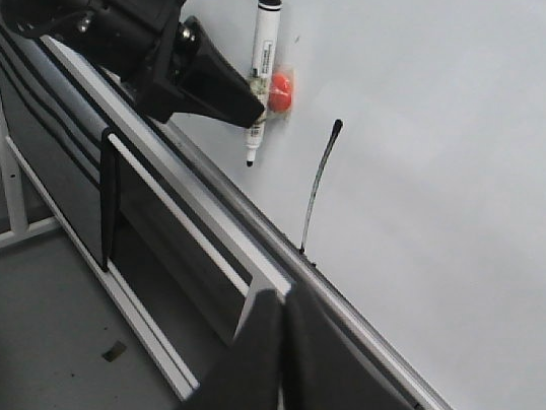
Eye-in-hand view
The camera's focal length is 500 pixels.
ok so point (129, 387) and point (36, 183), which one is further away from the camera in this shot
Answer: Point (129, 387)
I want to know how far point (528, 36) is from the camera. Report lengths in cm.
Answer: Approx. 22.3 cm
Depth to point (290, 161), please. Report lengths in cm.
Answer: Approx. 38.2 cm
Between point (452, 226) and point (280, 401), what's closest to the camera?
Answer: Point (280, 401)
